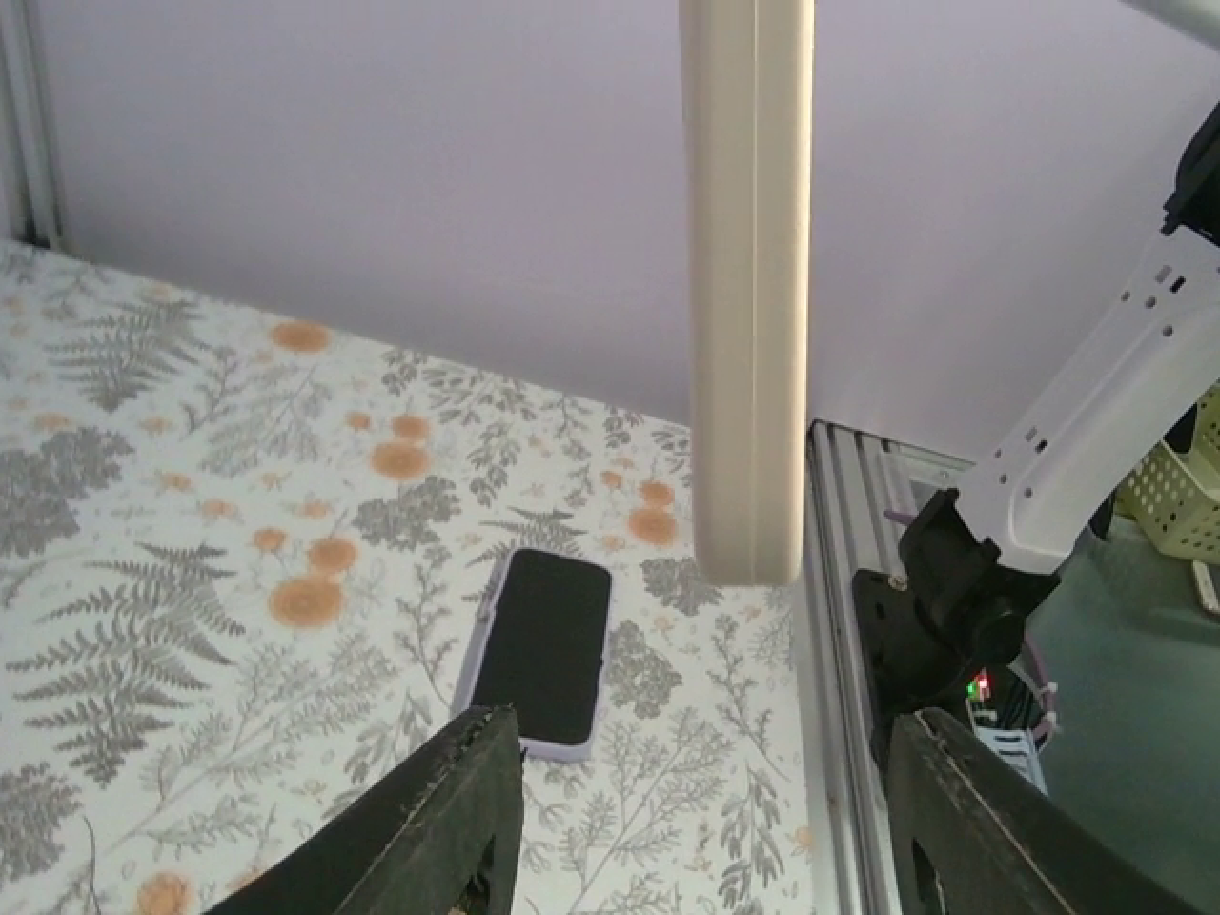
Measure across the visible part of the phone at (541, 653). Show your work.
Actual span: about 8.1 cm
Opposite edges: (473, 638), (603, 668)
Span in the image = sqrt((603 - 473)^2 + (668 - 638)^2) = 133 px
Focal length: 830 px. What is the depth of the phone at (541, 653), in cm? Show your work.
Depth = focal length * actual span / span in the image = 830 * 8.1 / 133 = 50.5 cm
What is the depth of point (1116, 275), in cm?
74.3
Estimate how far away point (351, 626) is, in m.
0.490
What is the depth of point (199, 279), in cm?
75.2
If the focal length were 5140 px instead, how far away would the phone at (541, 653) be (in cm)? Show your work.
Depth = focal length * actual span / span in the image = 5140 * 8.1 / 133 = 313.0 cm
